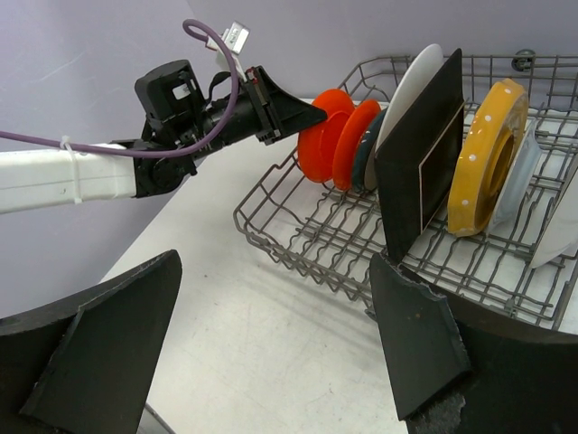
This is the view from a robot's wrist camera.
10 inches forward along the gripper axis — would that still leave it short of the yellow plate near column 488, row 173? True or false? -> false
Does the yellow plate near column 488, row 173 lie left or right of the jaws? -> Right!
